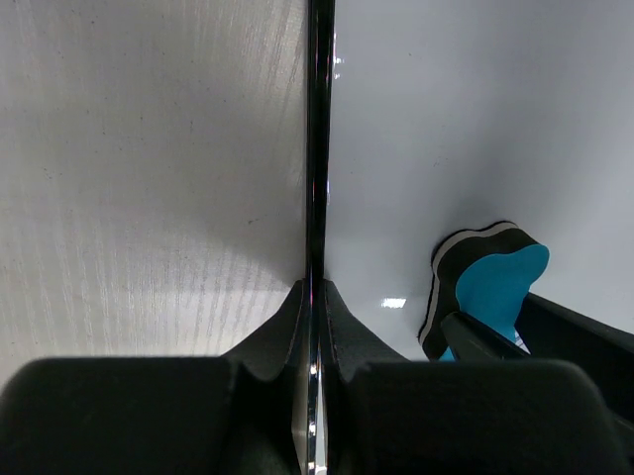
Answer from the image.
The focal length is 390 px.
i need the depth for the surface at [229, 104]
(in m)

0.106 m.

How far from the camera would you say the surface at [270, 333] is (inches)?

3.6 in.

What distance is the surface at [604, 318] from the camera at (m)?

0.229 m.

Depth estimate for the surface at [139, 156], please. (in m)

0.108 m.

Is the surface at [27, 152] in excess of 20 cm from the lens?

No.

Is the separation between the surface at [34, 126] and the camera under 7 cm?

No.

